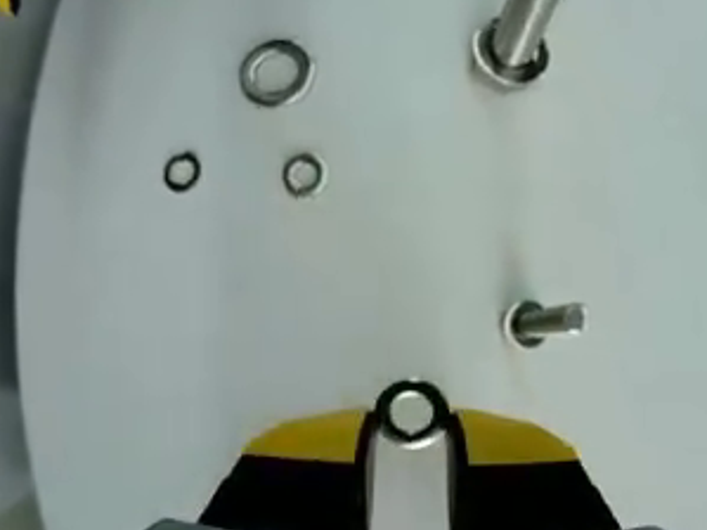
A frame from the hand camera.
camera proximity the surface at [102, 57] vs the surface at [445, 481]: The surface at [445, 481].
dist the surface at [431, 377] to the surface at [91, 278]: 16 centimeters.
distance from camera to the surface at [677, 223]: 20 centimeters.
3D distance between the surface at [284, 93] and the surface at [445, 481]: 18 centimeters.
